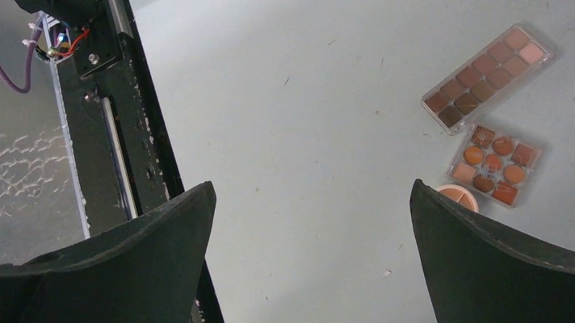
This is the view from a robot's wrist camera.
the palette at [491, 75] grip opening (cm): 5.4
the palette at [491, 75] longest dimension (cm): 13.4
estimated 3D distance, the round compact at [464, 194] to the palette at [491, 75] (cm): 13.0
